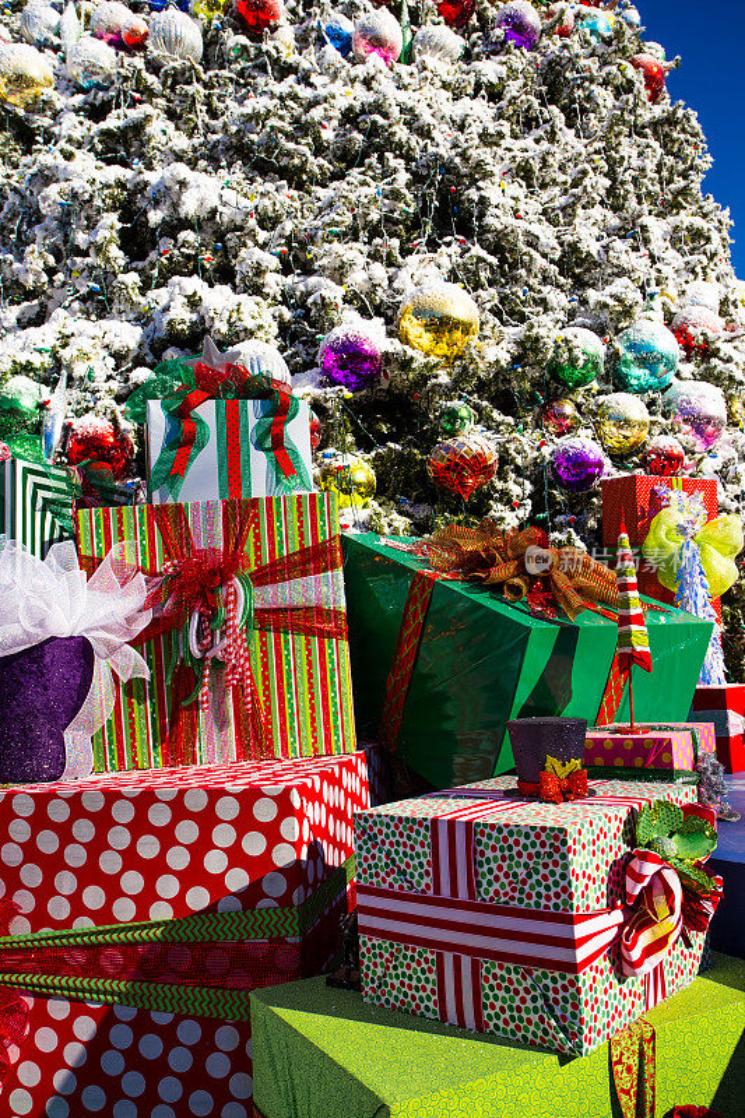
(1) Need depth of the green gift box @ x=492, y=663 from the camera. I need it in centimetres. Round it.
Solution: 214
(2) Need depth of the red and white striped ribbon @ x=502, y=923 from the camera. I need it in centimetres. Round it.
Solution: 161
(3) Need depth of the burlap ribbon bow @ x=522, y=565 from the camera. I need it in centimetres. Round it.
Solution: 227
